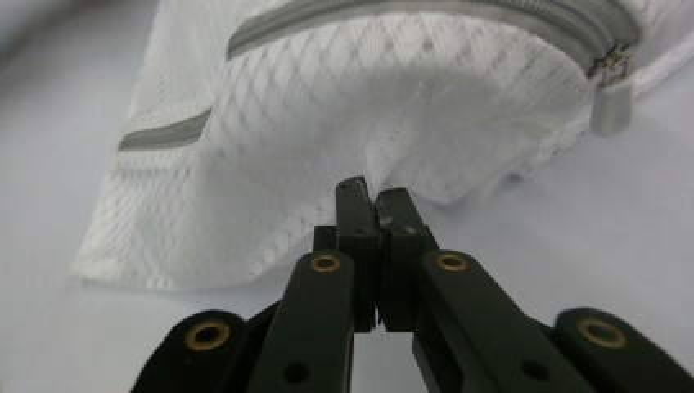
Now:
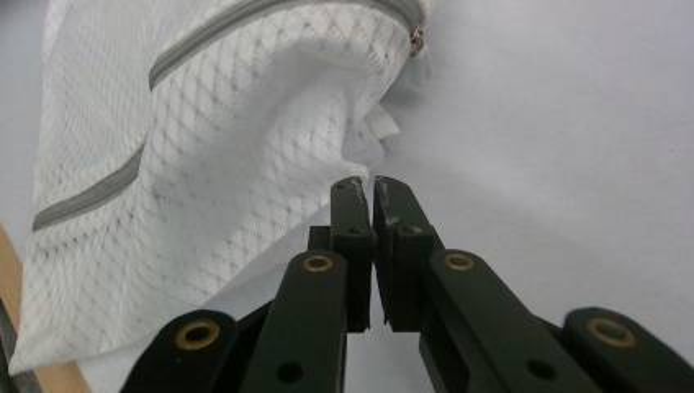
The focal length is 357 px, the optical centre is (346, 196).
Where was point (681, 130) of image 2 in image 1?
out of view
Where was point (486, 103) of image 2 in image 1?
out of view
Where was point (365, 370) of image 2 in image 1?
out of view
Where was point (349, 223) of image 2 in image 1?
on the gripper
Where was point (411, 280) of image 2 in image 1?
on the gripper
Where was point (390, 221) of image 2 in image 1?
on the gripper
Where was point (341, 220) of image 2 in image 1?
on the gripper
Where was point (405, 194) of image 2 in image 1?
on the gripper
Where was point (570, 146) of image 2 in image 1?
out of view
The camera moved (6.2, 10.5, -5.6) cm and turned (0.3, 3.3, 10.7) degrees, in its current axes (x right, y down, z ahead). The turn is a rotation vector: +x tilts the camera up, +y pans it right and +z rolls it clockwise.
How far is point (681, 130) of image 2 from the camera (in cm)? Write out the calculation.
Match in image 1: out of view, so can't triangulate
Depth by eye ~ 12.8 cm
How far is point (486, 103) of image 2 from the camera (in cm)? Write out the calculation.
Match in image 1: out of view, so can't triangulate
Depth by eye ~ 15.0 cm
